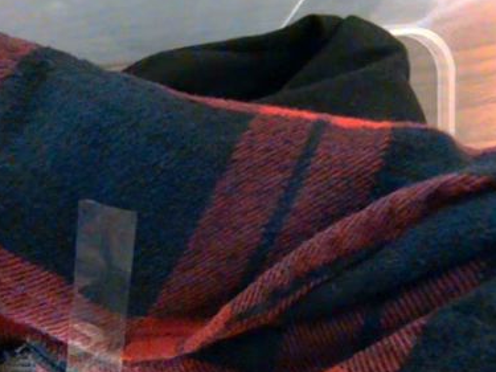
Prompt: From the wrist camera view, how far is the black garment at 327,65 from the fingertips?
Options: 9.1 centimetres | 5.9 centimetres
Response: 9.1 centimetres

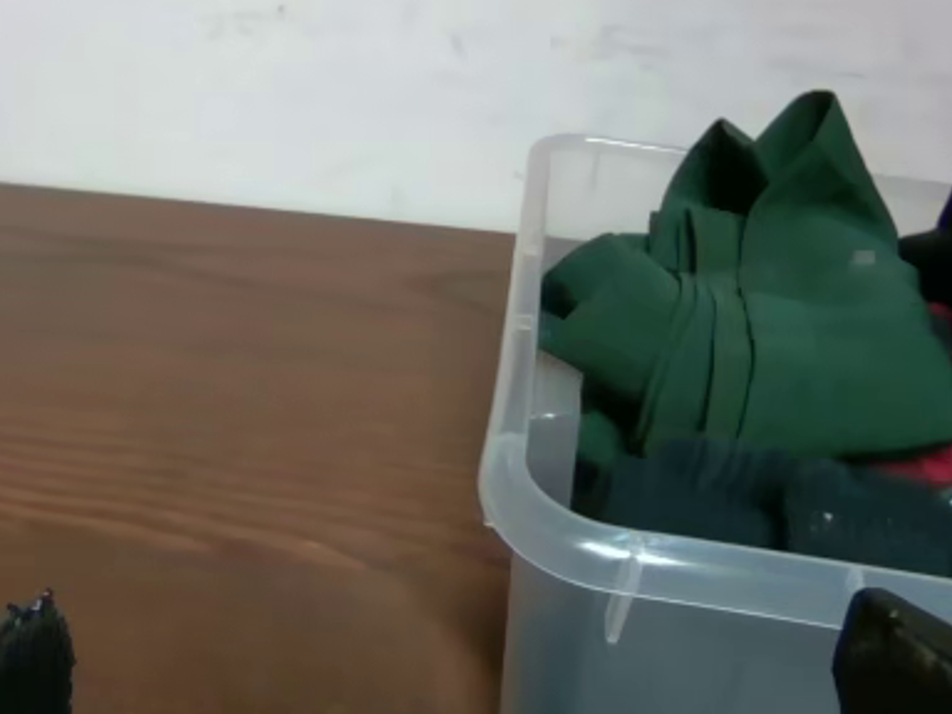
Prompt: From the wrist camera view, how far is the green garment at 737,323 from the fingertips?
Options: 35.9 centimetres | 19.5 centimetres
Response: 19.5 centimetres

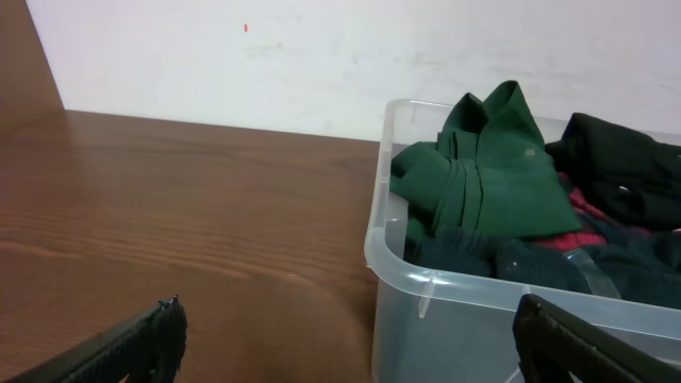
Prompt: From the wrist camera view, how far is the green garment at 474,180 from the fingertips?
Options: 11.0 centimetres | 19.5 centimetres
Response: 19.5 centimetres

